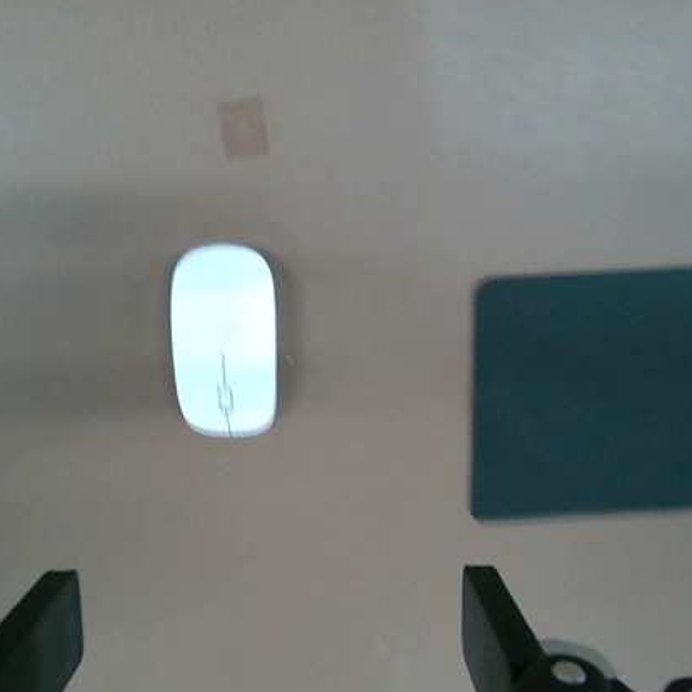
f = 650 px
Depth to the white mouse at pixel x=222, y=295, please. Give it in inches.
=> Looks like 14.3 inches.
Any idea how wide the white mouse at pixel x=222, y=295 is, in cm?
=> About 5.9 centimetres.
